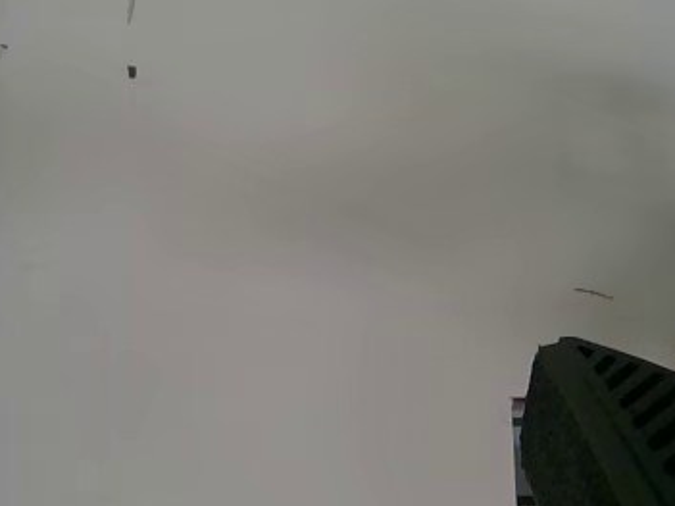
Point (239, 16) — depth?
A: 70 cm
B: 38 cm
B: 38 cm
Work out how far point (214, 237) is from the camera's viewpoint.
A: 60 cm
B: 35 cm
B: 35 cm
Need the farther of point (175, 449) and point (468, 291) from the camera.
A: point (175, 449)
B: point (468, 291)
B: point (468, 291)
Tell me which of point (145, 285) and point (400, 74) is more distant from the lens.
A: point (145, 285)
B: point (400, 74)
B: point (400, 74)
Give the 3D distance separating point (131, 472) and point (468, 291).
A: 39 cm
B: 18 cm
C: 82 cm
B: 18 cm
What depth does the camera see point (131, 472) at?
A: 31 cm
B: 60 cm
A: 31 cm
